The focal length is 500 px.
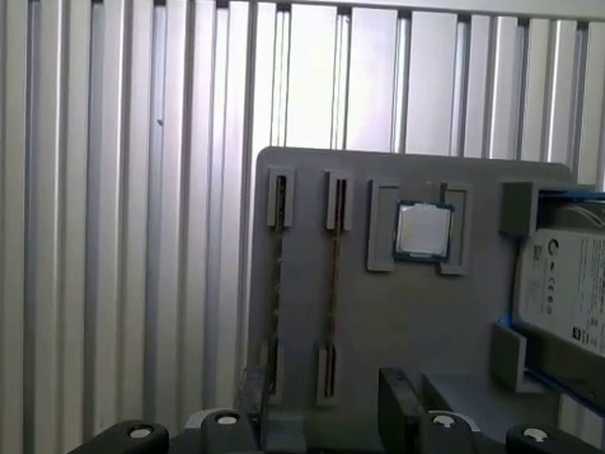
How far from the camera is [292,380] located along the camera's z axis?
1.075ft

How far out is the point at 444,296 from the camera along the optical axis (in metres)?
0.330

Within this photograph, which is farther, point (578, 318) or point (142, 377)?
point (142, 377)

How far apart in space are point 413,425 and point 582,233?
0.193 m

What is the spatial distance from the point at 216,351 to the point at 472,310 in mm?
170

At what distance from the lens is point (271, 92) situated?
32.3 centimetres

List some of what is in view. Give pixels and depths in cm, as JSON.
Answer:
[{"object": "thin strip", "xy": [334, 284], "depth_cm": 32.1}]

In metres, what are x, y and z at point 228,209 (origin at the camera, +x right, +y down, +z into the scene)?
(-0.049, -0.012, 0.326)

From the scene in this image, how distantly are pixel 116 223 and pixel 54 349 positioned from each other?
0.094 m

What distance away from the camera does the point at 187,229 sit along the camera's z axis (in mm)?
325

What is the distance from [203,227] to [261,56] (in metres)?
0.116

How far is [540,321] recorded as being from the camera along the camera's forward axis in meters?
0.295

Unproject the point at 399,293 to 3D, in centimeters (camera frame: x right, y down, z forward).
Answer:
(6.3, 4.3, 32.7)

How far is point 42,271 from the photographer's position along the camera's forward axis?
32.2 cm

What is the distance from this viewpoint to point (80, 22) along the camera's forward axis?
31.4cm

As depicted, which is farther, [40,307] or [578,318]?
[40,307]

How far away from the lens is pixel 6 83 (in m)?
0.313
